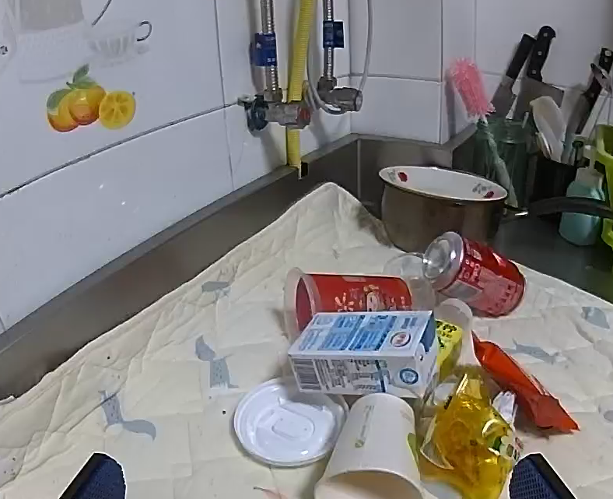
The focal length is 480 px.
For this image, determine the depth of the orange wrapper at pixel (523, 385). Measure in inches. 13.5 in
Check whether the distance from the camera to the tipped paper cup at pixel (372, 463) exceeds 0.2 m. yes
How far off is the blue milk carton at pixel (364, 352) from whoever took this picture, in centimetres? 34.8 cm
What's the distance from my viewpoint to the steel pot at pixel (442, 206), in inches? 23.7 in
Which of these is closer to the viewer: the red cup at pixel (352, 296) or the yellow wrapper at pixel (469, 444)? the yellow wrapper
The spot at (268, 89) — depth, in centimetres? 57.1 cm
